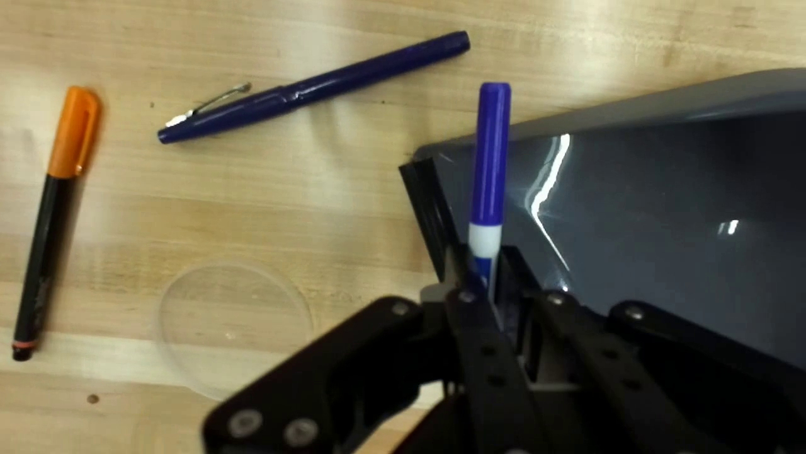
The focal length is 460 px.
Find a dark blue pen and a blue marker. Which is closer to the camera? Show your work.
Dark blue pen: pixel (352, 78), depth: about 19.7 cm
Blue marker: pixel (491, 158), depth: about 15.5 cm
Depths: 15.5 < 19.7
Closer: blue marker
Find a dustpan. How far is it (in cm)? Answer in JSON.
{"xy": [630, 202], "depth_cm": 21.3}
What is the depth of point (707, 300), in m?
0.228
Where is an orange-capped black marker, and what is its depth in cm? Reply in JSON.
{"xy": [47, 234], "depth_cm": 21.5}
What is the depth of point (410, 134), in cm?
21.0
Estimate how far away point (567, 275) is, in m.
0.224
